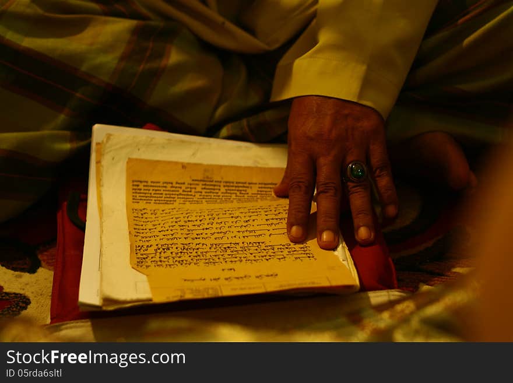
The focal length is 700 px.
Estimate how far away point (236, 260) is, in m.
0.683
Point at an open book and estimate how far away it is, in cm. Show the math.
Position in the image: (193, 222)
Endpoints: (88, 199), (351, 260)
Span in the image = √((351 − 88)² + (260 − 199)²) = 270 px
Real span ≈ 28.0 cm
Depth = focal length × real span ÷ span in the image = 700 × 28.0 ÷ 270 = 72.6 cm
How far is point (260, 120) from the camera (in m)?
0.897
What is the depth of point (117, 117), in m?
0.908
